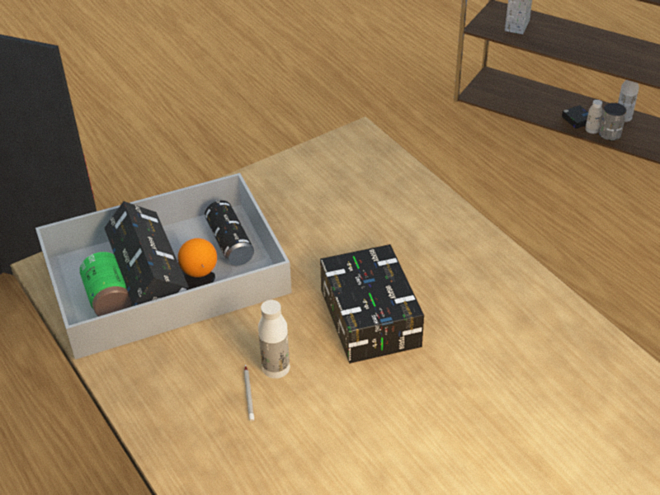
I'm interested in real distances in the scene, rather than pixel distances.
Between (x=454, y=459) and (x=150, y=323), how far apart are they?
54.4 cm

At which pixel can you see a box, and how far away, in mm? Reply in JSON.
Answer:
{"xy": [371, 304], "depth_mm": 1627}

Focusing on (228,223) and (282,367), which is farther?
(228,223)

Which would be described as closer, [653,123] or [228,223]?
[228,223]

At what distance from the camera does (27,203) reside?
9.048 feet

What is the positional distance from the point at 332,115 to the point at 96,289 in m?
2.012

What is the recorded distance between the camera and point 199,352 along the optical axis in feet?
5.454

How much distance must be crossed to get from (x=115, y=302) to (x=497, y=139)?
6.746 feet

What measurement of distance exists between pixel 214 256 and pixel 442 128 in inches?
74.97

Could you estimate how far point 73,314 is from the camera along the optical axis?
5.661ft

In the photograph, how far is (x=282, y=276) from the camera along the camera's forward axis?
1.723 m

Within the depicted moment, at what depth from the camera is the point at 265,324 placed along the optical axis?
5.073 ft

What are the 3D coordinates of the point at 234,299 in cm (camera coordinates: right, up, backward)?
(-16.1, -8.7, -171.2)

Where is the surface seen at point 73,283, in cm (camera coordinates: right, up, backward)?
(-45.1, -6.3, -178.0)

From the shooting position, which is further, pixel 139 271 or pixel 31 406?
pixel 31 406

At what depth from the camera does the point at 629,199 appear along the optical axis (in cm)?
321.9

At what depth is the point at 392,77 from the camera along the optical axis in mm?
3743

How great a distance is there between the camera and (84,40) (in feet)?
13.001
